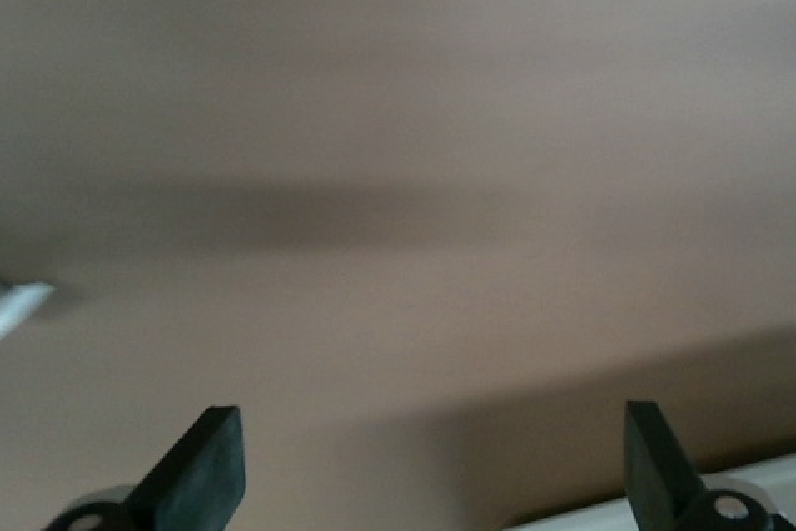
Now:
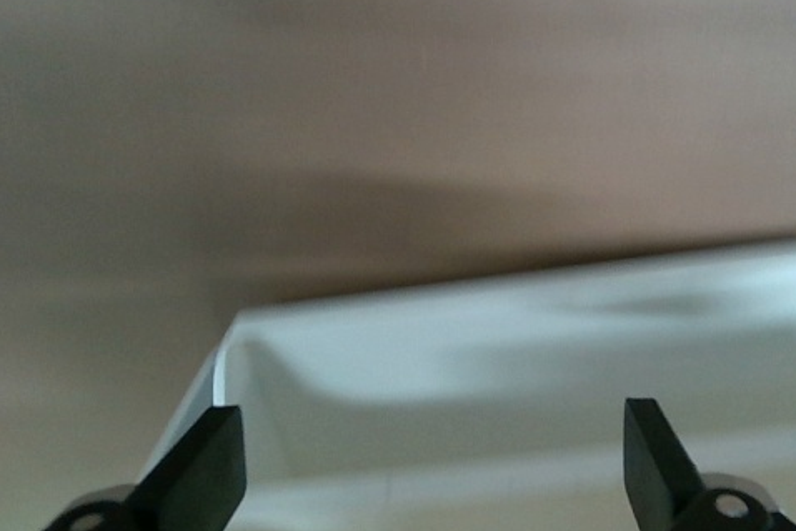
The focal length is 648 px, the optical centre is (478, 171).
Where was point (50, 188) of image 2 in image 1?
[364, 464]
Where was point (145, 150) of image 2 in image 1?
[433, 433]
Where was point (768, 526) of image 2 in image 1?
on the gripper
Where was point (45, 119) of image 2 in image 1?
[370, 421]
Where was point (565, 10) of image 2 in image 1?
[701, 327]
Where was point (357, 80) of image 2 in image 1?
[574, 378]
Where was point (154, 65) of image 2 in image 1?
[448, 383]
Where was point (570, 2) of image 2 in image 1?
[704, 322]
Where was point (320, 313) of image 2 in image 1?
[548, 527]
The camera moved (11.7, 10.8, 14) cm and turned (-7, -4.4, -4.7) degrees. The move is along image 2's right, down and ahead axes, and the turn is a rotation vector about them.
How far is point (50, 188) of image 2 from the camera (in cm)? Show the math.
Same point in image 1: (364, 464)
Lens distortion: small
With the camera's turn undone = (364, 464) rotated by (7, 4.4, 4.7) degrees = (400, 363)
Parallax in x = 400 - 50 = 350 px
Pixels from centre = 400 - 478 = -78 px
Depth = (focal length * move right - pixels from centre * move ahead) / parallax = (648 * 11.7 - (-78) * 14) / 350 = (7581.6 - (-1092)) / 350 = 8673.6 / 350 = 24.8 cm
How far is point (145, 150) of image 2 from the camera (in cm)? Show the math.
Same point in image 1: (433, 433)
Lens distortion: small
With the camera's turn undone = (433, 433) rotated by (7, 4.4, 4.7) degrees = (466, 342)
Parallax in x = 466 - 145 = 321 px
Pixels from centre = 466 - 478 = -12 px
Depth = (focal length * move right - pixels from centre * move ahead) / parallax = (648 * 11.7 - (-12) * 14) / 321 = (7581.6 - (-168)) / 321 = 7749.6 / 321 = 24.1 cm
